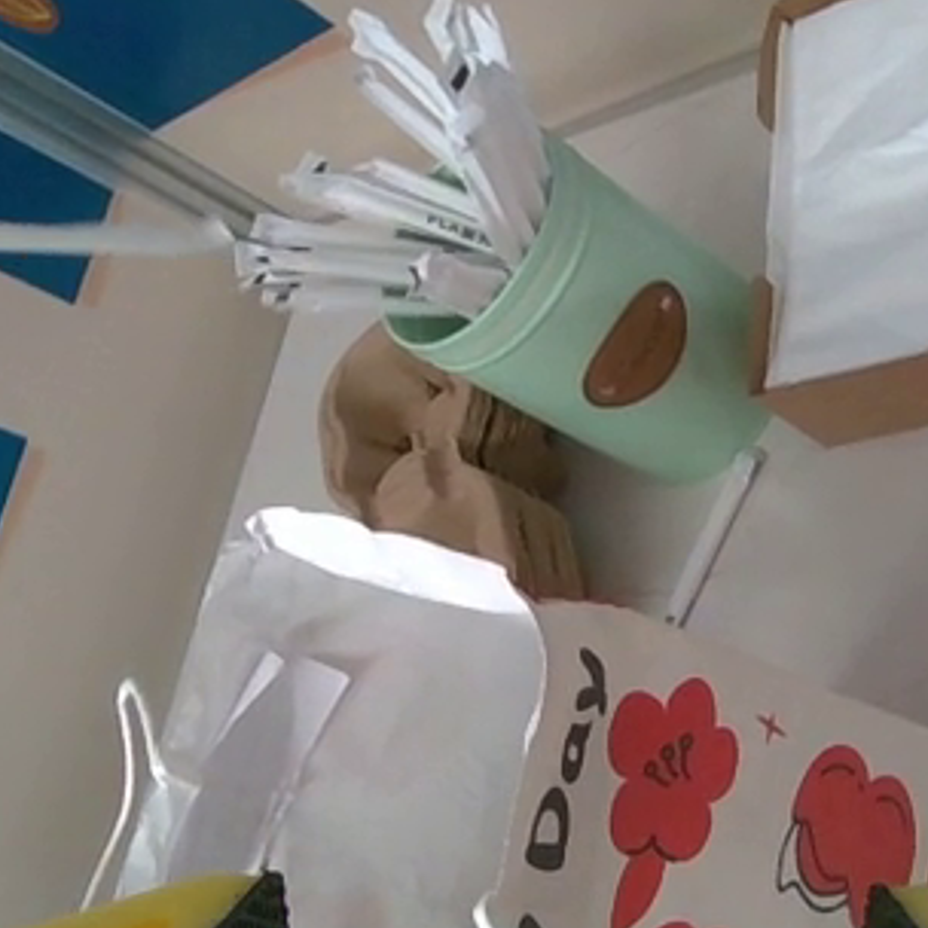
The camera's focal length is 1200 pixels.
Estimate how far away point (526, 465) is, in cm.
59.0
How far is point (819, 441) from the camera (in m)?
0.512
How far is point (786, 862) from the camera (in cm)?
28.2
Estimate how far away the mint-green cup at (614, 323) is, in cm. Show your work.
Actual span ≈ 9.8 cm
Endpoints: (541, 420), (681, 235)
Apparent span = sqrt((681 - 541)^2 + (420 - 235)^2) = 232 px
Distance from the camera = focal length * actual span / apparent span = 1200 * 9.8 / 232 = 50.7 cm
